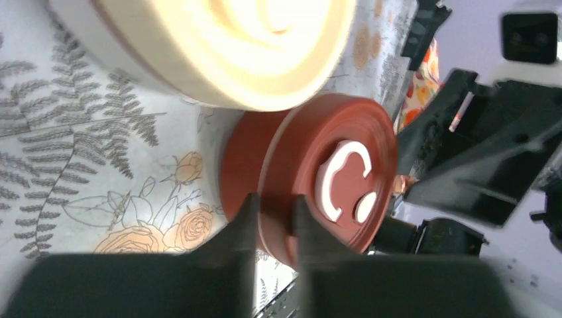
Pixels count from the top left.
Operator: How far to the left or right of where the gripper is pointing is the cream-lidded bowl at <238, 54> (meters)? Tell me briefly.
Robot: Roughly 0.011 metres to the left for the cream-lidded bowl at <238, 54>.
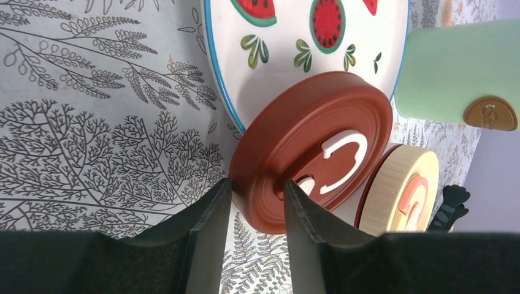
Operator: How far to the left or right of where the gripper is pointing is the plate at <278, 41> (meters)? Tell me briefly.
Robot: Roughly 0.013 metres to the right for the plate at <278, 41>.
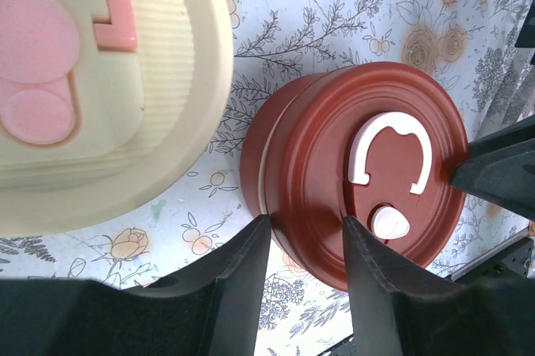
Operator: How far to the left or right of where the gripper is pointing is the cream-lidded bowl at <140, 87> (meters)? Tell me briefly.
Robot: Roughly 0.052 metres to the left for the cream-lidded bowl at <140, 87>.
